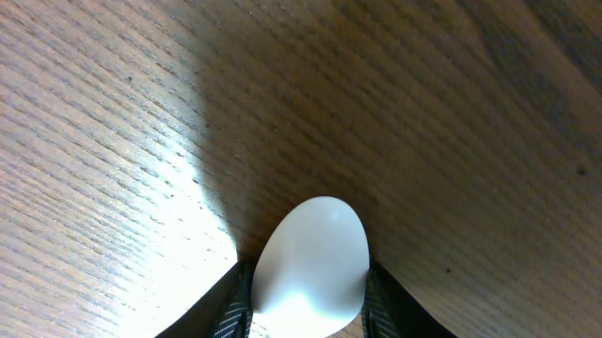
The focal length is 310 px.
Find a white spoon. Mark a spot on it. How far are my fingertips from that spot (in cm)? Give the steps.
Where the fingertips would meet: pixel (300, 277), depth ≈ 9.5 cm
White spoon: pixel (308, 287), depth ≈ 8.3 cm
Forward = object depth - fingertip depth = 8.3 - 9.5 = -1.2 cm
Right of the fingertips ≈ 0.2 cm
Down from the fingertips ≈ -0.2 cm
Total distance = √(forward² + right² + down²) = √((-1.2)² + 0.2² + (-0.2)²) = 1.2 cm
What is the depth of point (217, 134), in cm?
7.8
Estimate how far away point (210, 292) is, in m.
0.070
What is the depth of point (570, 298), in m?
0.101
